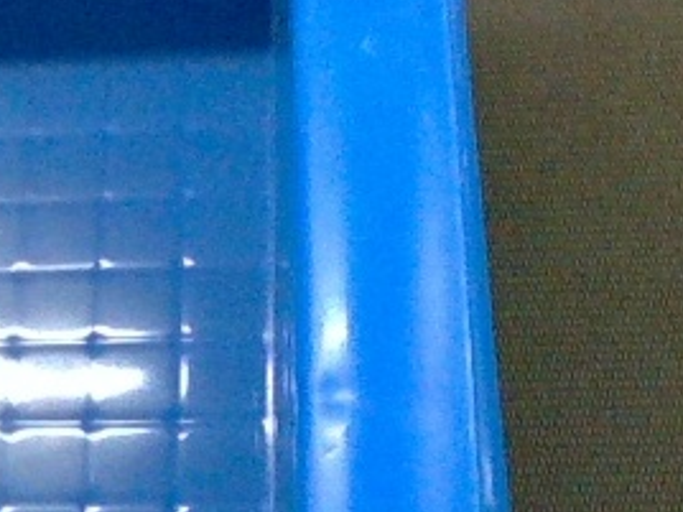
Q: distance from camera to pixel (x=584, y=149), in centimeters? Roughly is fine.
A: 30 centimeters
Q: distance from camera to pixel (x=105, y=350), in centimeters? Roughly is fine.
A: 26 centimeters
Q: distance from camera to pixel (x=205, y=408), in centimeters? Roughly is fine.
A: 25 centimeters
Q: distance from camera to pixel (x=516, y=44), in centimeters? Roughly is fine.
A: 31 centimeters
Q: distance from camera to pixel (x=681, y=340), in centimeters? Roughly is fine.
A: 27 centimeters
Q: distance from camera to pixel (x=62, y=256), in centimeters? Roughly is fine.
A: 27 centimeters
